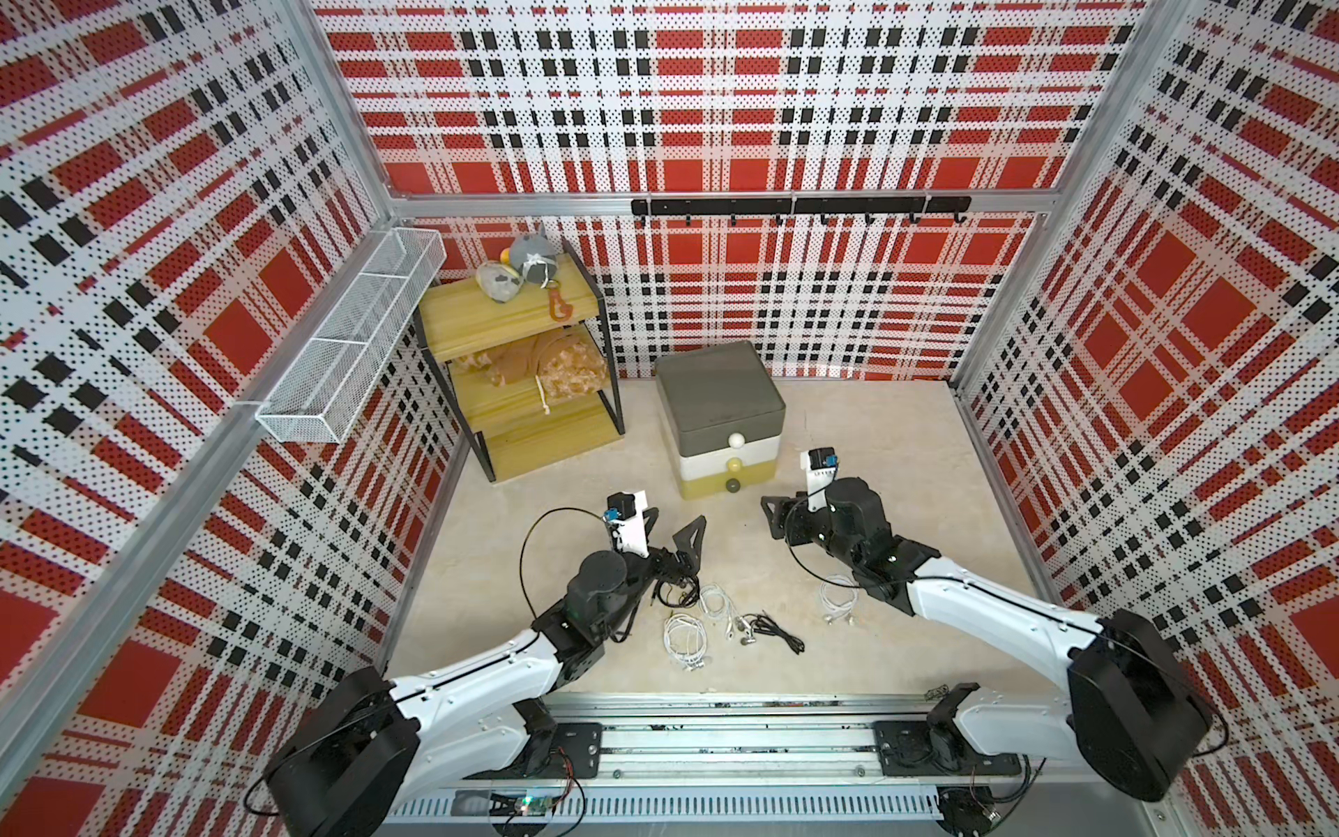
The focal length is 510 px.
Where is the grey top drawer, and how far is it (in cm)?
(718, 395), 92.4 cm
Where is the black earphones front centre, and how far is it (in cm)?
(761, 625), 86.6 cm
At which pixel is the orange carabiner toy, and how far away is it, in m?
(561, 312), 0.868 m
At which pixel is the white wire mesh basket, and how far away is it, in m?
(319, 397), 0.698 m
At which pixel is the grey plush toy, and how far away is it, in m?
(535, 258), 0.876 m
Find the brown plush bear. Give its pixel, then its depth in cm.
(568, 365), 90.0 cm
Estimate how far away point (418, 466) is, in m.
1.033
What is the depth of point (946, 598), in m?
0.556
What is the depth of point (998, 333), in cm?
111.6
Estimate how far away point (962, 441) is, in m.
1.139
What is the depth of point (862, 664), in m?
0.835
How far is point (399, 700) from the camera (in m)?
0.449
